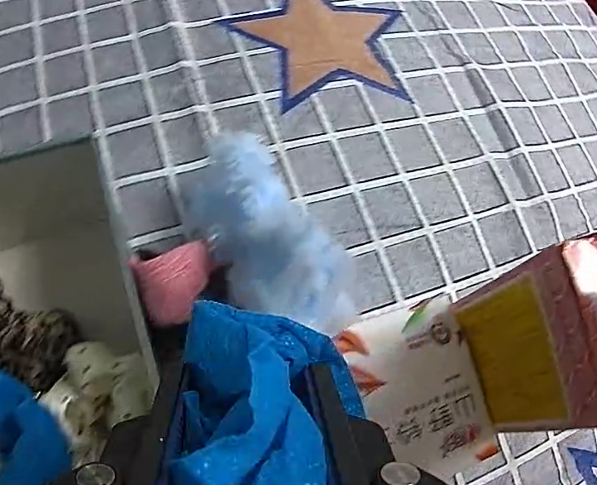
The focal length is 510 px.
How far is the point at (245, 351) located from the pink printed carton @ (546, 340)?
5.8 inches

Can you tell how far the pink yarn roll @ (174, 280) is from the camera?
9.7 inches

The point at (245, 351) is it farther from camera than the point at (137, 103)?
nope

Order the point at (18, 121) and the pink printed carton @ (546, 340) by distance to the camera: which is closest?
the pink printed carton @ (546, 340)

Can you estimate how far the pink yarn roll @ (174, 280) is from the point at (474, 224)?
8.5 inches

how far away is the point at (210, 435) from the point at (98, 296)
8.4 inches

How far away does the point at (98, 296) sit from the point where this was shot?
11.2 inches

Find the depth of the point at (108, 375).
8.6 inches

